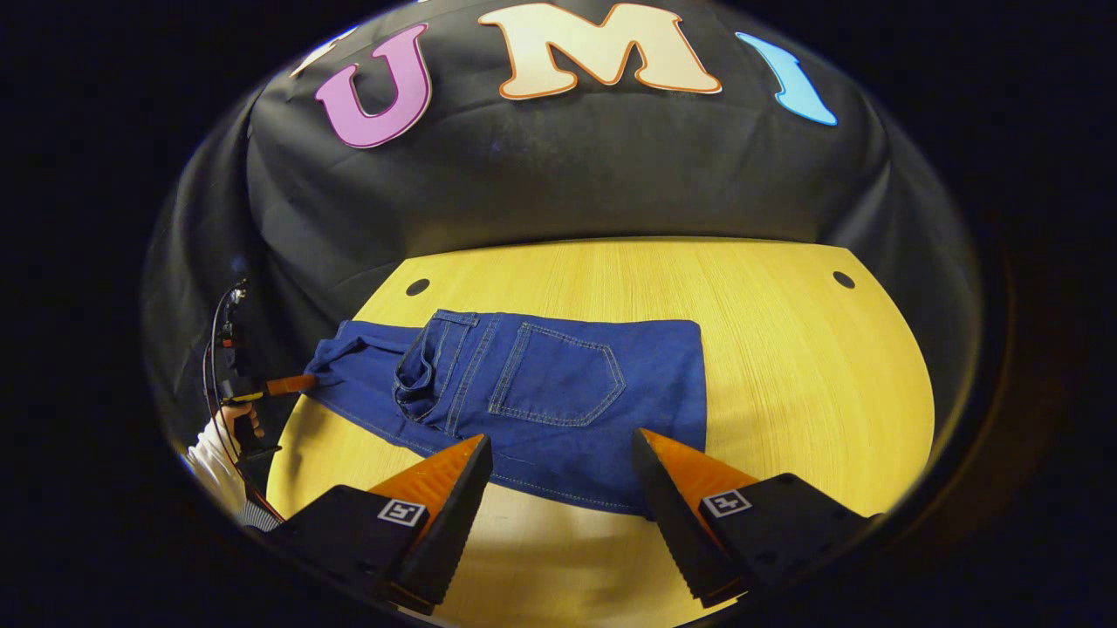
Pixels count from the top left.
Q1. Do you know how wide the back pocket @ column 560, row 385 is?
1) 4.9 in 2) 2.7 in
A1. 1

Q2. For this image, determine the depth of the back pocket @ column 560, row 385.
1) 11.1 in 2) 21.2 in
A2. 1

